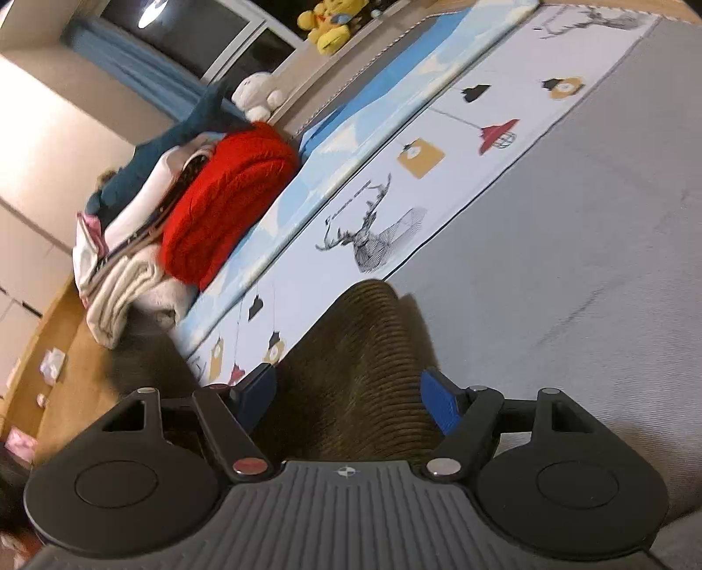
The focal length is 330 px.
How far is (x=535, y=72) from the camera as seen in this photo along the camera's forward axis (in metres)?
0.38

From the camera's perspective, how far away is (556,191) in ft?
0.91

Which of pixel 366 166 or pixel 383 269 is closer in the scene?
pixel 383 269

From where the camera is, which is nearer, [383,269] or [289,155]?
[383,269]

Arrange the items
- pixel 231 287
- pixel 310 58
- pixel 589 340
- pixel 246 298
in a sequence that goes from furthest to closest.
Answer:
1. pixel 310 58
2. pixel 231 287
3. pixel 246 298
4. pixel 589 340

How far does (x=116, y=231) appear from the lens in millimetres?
1039

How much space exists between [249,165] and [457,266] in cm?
75.7

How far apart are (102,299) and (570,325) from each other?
150.8 centimetres

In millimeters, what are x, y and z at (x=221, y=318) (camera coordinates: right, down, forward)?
(-345, 61, 842)

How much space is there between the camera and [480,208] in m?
0.35

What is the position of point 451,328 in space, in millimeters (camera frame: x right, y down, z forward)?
(100, 32, 308)

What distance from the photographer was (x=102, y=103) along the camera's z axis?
1.14m

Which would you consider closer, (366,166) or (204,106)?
(366,166)

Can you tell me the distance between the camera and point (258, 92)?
1216 mm

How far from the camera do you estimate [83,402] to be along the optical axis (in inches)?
39.39

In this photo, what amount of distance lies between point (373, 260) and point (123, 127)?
1590 millimetres

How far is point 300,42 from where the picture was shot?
1686mm

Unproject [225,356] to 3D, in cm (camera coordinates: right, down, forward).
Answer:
(-28.1, 13.9, 70.1)

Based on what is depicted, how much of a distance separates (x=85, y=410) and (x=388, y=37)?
6.699ft

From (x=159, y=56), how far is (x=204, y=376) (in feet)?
6.66

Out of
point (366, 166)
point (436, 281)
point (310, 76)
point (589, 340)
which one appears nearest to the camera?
point (589, 340)

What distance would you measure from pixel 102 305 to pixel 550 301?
1514 millimetres

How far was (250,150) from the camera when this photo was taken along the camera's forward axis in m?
0.90
